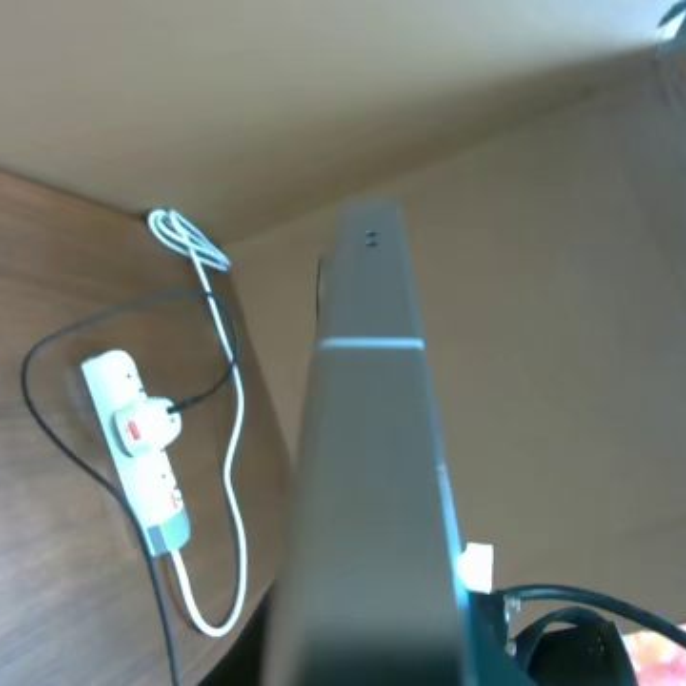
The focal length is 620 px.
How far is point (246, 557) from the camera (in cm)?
8.2
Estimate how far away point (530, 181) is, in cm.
89.5
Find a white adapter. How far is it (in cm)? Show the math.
Pixel: (140, 425)
Endpoints: (114, 351), (184, 544)
Size in the image = √((184 − 114)² + (544 − 351)²) = 205 px
Physical size ≈ 20.3 cm
Depth = focal length × physical size ÷ size in the image = 620 × 20.3 ÷ 205 = 61.4 cm
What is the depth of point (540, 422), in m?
0.903
